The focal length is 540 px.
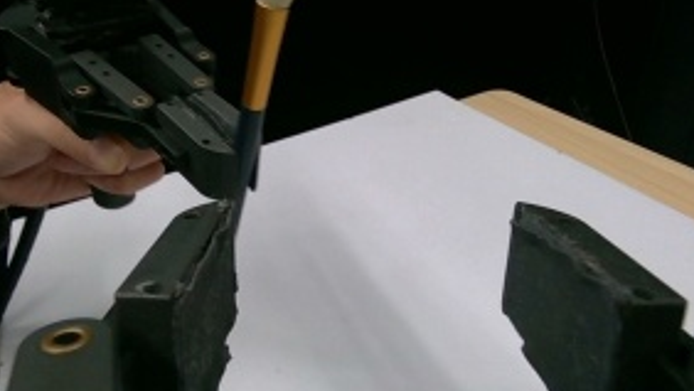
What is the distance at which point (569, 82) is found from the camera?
4.693 ft

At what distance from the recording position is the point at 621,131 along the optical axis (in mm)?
1427

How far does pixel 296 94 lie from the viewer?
1.068 m

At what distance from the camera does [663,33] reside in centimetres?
127.7

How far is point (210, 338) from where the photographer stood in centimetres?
8.1

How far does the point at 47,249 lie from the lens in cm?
46.1

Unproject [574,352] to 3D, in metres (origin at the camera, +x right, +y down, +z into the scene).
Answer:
(0.034, 0.023, 0.081)

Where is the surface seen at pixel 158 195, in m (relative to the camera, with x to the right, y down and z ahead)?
(-0.186, 0.000, 0.519)

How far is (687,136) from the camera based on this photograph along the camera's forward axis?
133.3cm

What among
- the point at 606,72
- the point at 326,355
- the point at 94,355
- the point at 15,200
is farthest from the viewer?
the point at 606,72

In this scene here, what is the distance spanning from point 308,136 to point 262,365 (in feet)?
1.028

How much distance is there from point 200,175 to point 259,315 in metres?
0.207

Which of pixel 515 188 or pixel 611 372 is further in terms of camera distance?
pixel 515 188

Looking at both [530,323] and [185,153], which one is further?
[185,153]

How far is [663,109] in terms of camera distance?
135.4 cm

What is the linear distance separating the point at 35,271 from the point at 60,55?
0.299 m

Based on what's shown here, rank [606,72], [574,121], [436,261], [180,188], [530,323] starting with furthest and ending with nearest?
[606,72] > [574,121] > [180,188] > [436,261] > [530,323]

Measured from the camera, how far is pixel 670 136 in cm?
136.4

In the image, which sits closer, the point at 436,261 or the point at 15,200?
the point at 15,200

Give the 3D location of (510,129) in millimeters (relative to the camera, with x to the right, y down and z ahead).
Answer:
(169, -69, 566)

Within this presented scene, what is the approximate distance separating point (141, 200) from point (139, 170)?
10.44 inches

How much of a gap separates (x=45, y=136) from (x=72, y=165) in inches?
1.39

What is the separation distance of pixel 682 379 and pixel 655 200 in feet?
1.527
